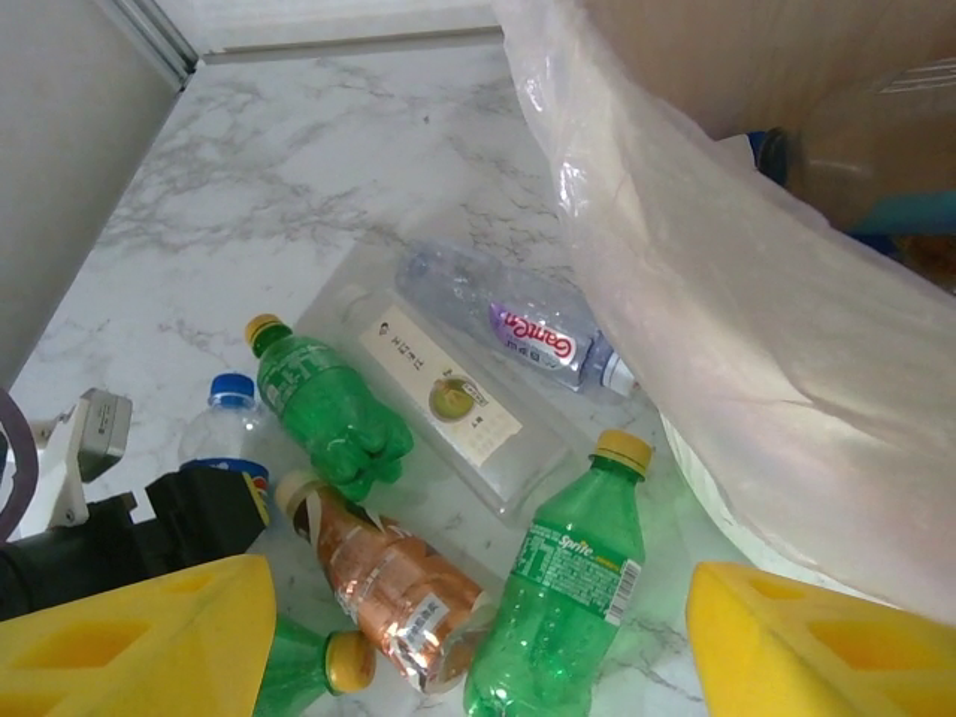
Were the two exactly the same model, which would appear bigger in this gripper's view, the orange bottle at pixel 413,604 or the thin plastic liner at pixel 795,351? the thin plastic liner
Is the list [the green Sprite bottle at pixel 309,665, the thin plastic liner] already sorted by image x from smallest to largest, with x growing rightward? yes
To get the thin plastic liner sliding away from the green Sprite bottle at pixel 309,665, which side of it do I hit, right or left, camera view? left
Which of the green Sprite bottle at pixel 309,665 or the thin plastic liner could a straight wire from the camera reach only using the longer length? the green Sprite bottle
